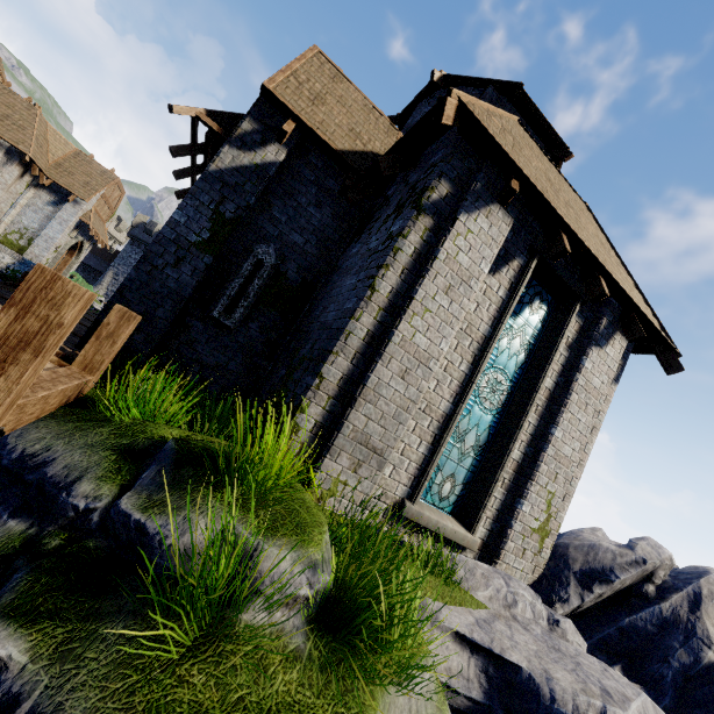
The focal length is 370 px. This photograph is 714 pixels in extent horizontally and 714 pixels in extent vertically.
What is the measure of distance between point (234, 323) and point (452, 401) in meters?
4.47

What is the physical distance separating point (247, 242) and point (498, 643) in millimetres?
7576

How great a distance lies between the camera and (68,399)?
4507mm

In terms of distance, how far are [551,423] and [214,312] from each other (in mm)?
6781

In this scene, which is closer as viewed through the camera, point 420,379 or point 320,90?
point 420,379

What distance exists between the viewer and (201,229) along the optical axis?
7046mm

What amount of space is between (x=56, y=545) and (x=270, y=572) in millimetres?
1699

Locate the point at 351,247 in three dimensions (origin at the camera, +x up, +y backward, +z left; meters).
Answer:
(2.30, -7.82, 0.10)

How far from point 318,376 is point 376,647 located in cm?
318

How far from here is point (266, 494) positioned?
133 inches

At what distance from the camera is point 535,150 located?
27.0 feet

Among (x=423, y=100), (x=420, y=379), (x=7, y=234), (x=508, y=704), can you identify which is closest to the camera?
(x=508, y=704)

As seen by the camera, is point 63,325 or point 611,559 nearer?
point 63,325

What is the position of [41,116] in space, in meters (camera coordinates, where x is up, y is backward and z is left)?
(15.42, -24.16, 20.26)

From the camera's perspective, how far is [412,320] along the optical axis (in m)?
5.50

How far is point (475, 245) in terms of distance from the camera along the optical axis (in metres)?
5.93

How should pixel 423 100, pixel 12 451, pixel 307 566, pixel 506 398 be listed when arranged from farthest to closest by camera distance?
pixel 423 100
pixel 506 398
pixel 12 451
pixel 307 566

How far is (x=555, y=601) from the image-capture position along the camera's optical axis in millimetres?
6702

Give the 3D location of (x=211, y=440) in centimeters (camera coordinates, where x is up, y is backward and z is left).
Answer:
(-102, -455, 178)

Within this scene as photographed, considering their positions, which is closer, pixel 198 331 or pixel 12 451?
pixel 12 451

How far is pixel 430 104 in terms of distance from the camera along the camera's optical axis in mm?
11794

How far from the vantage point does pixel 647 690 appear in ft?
19.7

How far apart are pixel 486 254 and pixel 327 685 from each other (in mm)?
5739
